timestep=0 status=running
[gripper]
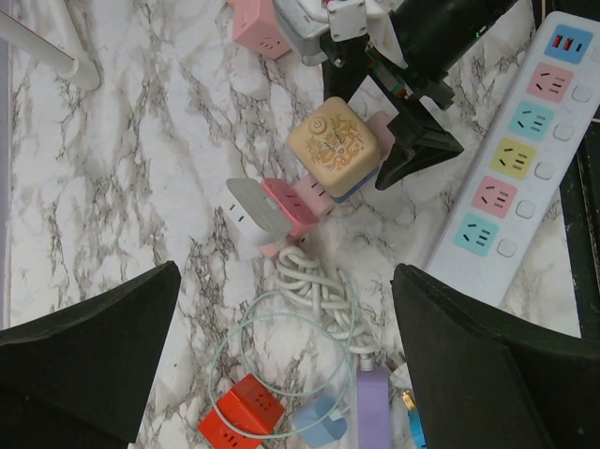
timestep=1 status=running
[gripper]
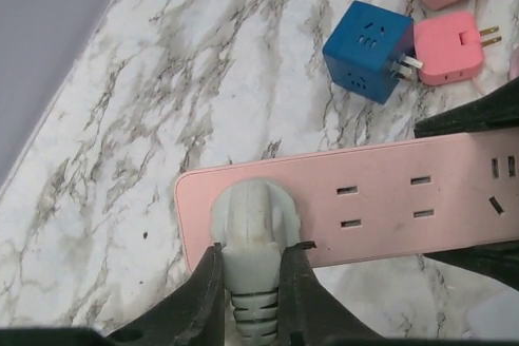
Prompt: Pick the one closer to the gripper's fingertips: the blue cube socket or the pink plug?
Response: The blue cube socket

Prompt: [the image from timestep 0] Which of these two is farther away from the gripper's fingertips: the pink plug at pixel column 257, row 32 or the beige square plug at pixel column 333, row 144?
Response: The pink plug

